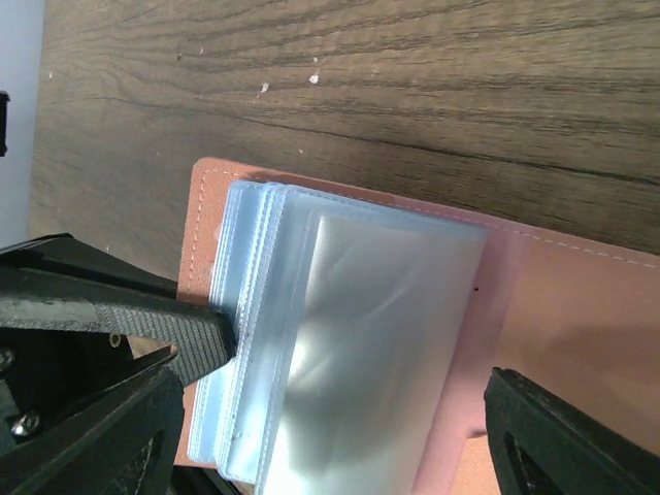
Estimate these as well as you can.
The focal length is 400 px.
Operator: ok so the spot at (641, 259) and the spot at (206, 34), which one is further away from the camera in this shot
Robot: the spot at (206, 34)
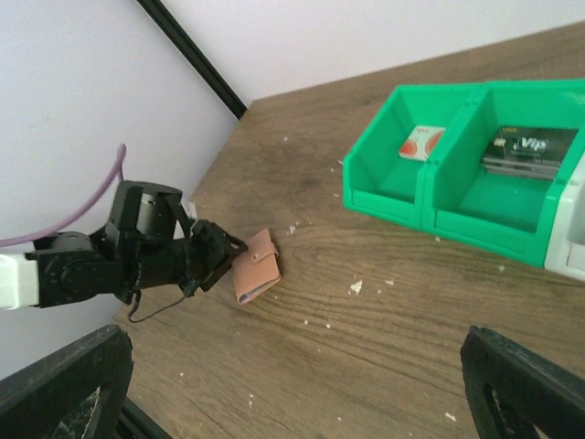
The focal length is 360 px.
Operator: ok so the spot at (320, 310) and the spot at (409, 373), which one is further away from the camera in this shot
Robot: the spot at (320, 310)
